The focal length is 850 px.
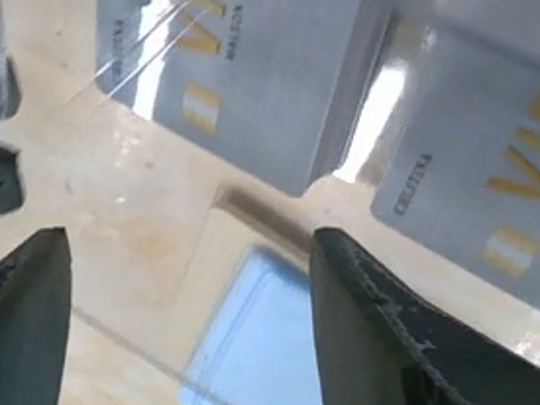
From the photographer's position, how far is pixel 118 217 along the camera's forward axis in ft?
0.824

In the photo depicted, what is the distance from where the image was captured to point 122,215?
0.815 feet

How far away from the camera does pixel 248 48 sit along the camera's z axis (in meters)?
0.161

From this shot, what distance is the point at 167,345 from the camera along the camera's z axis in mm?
285

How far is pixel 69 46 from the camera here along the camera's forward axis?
21.1 centimetres

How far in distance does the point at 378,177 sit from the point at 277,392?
89 mm

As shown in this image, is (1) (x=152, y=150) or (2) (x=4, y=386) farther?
(1) (x=152, y=150)

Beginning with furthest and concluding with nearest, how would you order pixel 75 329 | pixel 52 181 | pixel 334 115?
pixel 75 329, pixel 52 181, pixel 334 115

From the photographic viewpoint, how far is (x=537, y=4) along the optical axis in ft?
0.460

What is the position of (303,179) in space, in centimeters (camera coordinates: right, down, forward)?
(0.6, -0.5, 17.7)

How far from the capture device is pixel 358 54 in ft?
0.510

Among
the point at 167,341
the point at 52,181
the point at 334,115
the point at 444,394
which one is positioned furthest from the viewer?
the point at 167,341

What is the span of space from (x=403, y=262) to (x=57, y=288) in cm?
9.1

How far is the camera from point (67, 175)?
251mm

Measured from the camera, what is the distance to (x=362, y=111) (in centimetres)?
17.6

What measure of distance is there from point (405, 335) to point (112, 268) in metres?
0.187

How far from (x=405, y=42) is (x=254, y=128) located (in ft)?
0.117

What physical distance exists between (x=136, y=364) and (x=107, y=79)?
0.482 ft

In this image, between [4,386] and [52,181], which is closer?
[4,386]

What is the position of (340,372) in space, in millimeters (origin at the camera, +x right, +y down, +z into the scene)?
(10, 24, 124)

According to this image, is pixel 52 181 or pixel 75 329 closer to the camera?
pixel 52 181

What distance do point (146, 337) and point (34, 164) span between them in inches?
2.88

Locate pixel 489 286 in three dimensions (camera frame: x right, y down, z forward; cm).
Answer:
(4.7, 1.8, 18.9)
